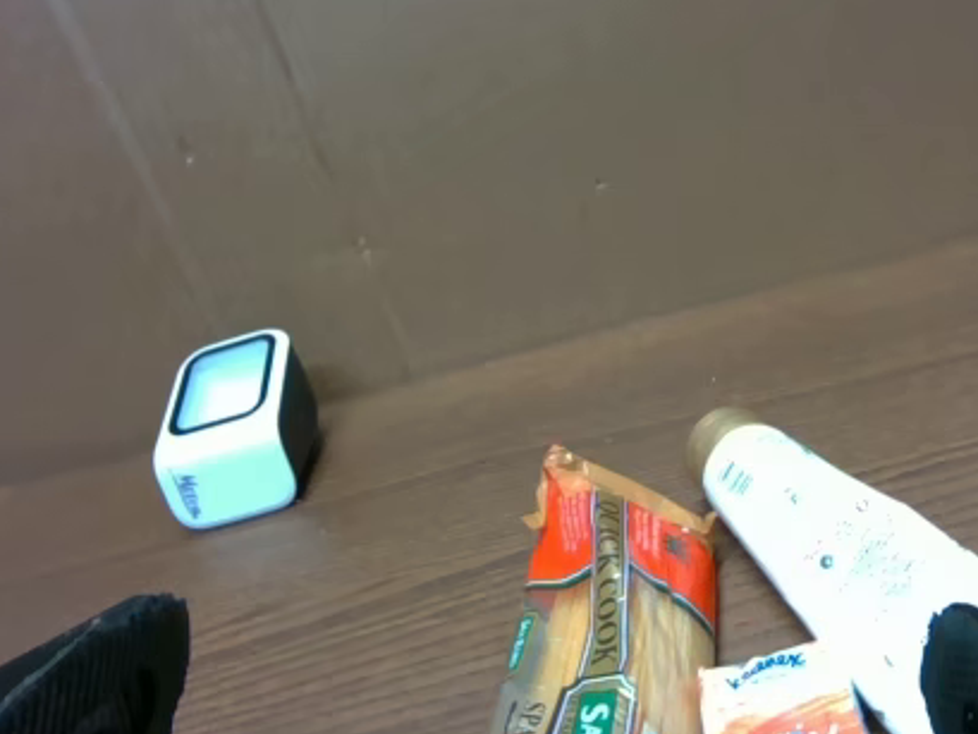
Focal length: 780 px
Q1. Exercise: find the lateral displacement from the fingertips to the gold cap located at (723, 419). Report lengths in inches.
A1. right: 3.3 inches

Q2. Could you estimate how far the gold cap located at (723, 419) is from the camera in inches?
A2. roughly 15.4 inches

